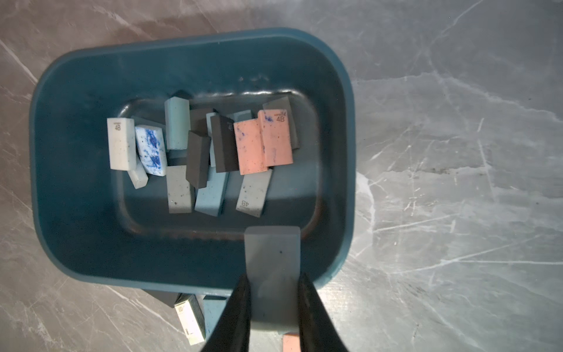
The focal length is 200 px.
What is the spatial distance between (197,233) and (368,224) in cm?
16.8

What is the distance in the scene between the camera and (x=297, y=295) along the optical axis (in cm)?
8.7

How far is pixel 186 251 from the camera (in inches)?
7.20

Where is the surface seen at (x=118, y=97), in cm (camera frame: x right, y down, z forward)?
(-15.7, -6.9, 19.7)

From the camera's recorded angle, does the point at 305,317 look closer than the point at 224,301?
Yes

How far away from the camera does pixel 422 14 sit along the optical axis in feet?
0.56

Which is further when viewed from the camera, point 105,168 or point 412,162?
point 105,168

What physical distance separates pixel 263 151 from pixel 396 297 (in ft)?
0.57

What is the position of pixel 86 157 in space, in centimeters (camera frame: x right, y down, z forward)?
(-18.0, -1.3, 18.8)

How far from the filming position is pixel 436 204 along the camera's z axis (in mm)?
174

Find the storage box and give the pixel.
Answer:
[195,41]

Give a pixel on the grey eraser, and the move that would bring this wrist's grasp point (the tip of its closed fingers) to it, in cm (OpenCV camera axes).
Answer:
(272,259), offset (-0.2, -1.5, -0.8)

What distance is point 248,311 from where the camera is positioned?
0.08 meters

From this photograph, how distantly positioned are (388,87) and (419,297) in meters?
0.18

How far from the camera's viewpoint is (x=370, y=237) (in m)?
0.18

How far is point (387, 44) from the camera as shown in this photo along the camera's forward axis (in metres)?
0.18

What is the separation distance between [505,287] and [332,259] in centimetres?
16.9

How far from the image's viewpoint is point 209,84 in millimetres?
184

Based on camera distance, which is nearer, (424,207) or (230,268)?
(230,268)
